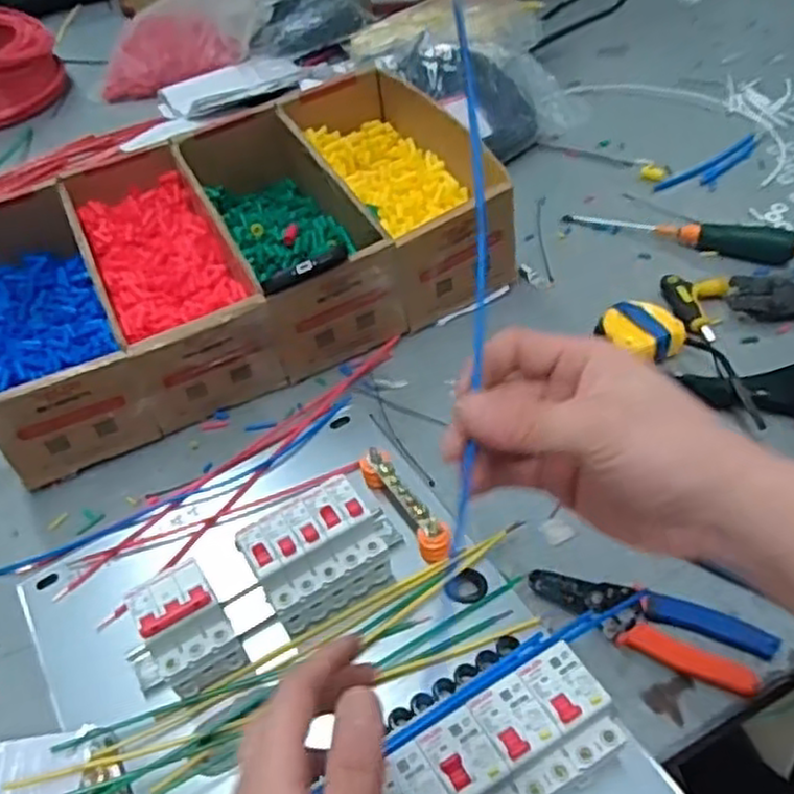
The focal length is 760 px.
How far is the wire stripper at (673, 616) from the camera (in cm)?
53.1
